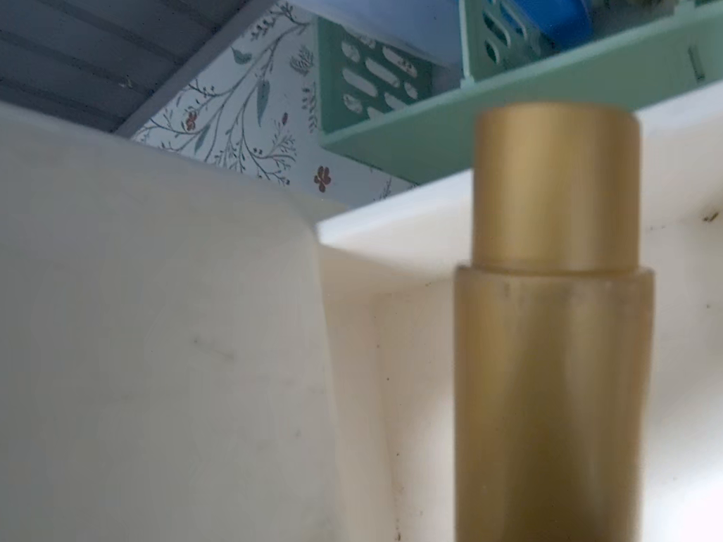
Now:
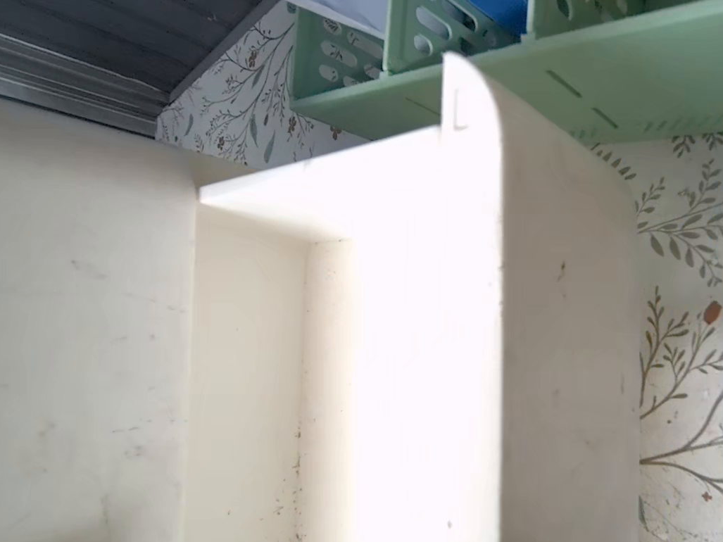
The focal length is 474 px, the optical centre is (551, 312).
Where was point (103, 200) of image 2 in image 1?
[219, 250]
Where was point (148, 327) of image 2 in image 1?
[291, 422]
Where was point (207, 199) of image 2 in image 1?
[328, 239]
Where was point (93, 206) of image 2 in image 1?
[209, 258]
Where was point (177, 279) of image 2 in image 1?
[312, 350]
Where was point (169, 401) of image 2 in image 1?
[327, 522]
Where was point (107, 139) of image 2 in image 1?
[201, 168]
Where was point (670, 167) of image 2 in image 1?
out of view
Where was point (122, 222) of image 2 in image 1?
[244, 278]
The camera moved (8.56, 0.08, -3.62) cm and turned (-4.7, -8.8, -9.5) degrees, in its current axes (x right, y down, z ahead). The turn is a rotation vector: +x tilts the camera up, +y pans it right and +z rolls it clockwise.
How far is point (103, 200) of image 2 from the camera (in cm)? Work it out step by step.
Same point in image 1: (219, 250)
Lens distortion: small, but non-square pixels can throw off triangulation
Estimated depth ≈ 14.3 cm
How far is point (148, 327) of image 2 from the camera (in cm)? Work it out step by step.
Same point in image 1: (291, 422)
Lens distortion: small, but non-square pixels can throw off triangulation
Estimated depth ≈ 15.1 cm
